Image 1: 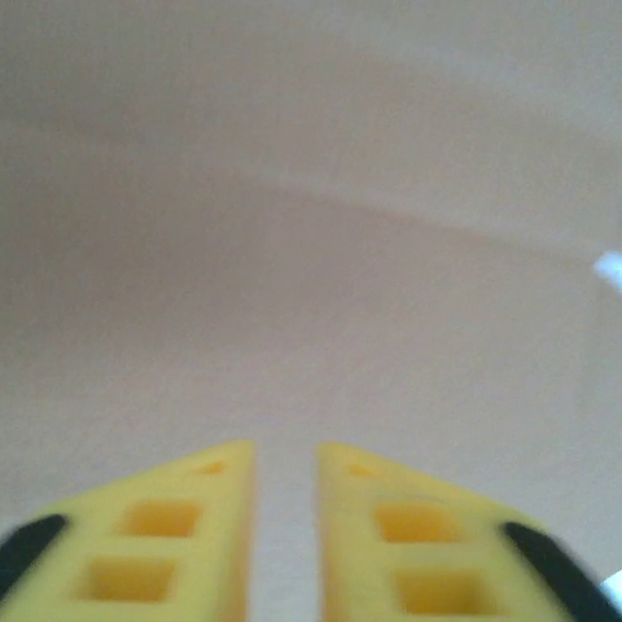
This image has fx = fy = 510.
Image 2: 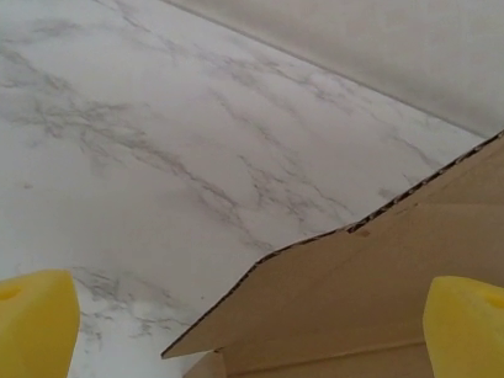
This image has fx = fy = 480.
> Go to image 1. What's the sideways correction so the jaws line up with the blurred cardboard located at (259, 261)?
Relative to the jaws, the side-to-side position of the blurred cardboard located at (259, 261) is 1.0 cm left.
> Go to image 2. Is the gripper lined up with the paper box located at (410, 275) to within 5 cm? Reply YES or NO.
NO
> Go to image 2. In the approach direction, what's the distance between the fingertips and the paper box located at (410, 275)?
The forward offset of the paper box located at (410, 275) from the gripper's fingertips along the tool axis is 9.7 cm.
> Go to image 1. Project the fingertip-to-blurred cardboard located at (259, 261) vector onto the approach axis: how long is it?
Along the tool axis, the blurred cardboard located at (259, 261) sits beyond the tool tip by 8.7 cm.
